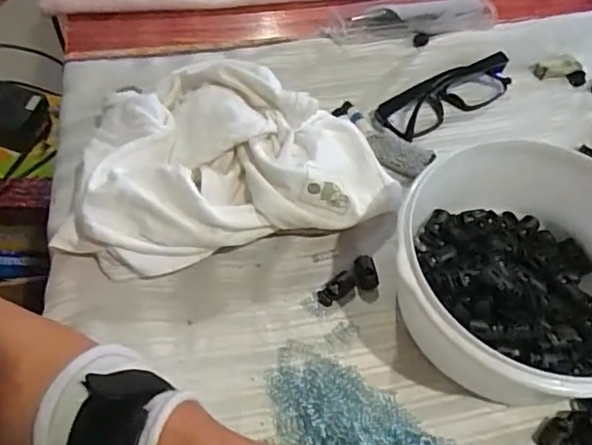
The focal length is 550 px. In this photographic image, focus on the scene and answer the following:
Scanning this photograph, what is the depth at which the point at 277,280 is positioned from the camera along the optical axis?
0.384 meters

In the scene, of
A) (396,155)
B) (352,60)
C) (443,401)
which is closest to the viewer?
(443,401)

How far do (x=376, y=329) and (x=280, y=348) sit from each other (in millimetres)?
64

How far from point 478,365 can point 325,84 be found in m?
0.270

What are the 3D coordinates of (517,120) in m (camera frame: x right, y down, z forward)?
(0.192, -0.088, 0.479)

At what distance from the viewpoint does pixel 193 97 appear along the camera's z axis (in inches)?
16.73

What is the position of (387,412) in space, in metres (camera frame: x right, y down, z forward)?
(0.054, 0.112, 0.329)

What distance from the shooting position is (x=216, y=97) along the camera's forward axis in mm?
407

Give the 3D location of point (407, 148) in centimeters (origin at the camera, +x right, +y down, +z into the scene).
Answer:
(8.8, -5.8, 43.7)

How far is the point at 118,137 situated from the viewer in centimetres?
38.2

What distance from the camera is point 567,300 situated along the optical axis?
363 millimetres

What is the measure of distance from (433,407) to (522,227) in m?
0.150

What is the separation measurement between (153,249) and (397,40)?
0.309 meters

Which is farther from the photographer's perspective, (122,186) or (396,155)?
(396,155)

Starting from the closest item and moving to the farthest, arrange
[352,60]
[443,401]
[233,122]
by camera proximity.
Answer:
[443,401] → [233,122] → [352,60]

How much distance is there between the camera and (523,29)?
53.3cm

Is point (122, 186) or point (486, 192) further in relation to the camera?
point (486, 192)

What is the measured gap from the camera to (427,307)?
301mm

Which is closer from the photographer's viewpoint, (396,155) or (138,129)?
(138,129)

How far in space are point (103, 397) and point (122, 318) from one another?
10.4 cm

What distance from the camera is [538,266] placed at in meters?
0.374

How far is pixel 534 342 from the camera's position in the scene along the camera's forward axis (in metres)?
0.342

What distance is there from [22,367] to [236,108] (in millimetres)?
209
